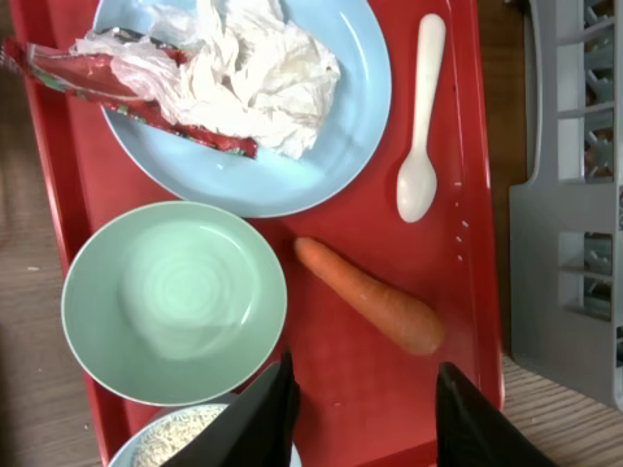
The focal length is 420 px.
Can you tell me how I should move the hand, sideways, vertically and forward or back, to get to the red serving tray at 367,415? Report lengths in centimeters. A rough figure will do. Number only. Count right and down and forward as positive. +0, +20, +17
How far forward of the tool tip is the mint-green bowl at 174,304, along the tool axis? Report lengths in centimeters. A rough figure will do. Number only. 16
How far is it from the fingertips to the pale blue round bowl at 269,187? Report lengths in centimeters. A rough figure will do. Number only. 22
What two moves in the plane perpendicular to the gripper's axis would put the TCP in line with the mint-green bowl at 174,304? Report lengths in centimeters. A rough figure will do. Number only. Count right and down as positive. -13, +9
